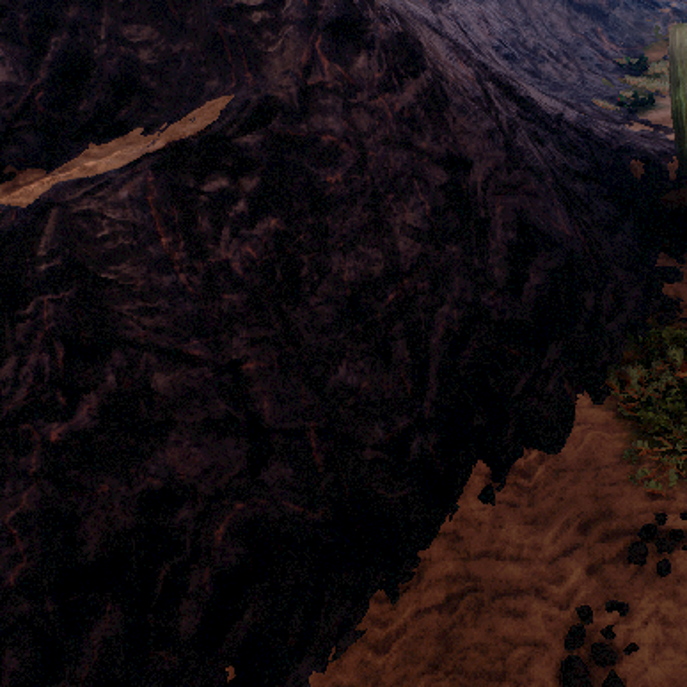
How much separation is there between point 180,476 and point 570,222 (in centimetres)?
517

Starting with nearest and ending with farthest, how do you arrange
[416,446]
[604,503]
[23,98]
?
[604,503] → [416,446] → [23,98]

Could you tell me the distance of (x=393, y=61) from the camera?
6095 millimetres

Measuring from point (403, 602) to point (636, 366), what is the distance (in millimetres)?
3293

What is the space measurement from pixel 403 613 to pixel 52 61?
6.75 metres

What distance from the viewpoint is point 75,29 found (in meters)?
6.90

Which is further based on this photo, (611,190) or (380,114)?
(611,190)

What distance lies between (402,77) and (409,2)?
6.44 m

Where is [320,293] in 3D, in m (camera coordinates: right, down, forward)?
(-0.18, -0.48, 5.53)

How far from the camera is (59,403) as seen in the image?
4.64 meters

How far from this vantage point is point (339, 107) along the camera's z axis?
5877 mm

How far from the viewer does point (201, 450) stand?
194 inches

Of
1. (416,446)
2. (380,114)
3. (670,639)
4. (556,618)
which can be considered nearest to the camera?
(670,639)

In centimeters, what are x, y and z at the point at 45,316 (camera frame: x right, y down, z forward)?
(-223, -21, 477)

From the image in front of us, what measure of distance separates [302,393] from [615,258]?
434cm

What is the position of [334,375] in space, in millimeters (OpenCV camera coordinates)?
(-49, 301, 5456)

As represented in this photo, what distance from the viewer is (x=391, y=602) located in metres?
4.62

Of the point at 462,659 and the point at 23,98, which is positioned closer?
the point at 462,659

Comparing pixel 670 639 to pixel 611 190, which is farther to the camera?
pixel 611 190

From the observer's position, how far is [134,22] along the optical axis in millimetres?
6922

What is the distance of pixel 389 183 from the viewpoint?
5.84 m

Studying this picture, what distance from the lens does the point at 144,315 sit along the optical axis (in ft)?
16.2

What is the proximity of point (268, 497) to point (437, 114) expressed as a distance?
4.32m
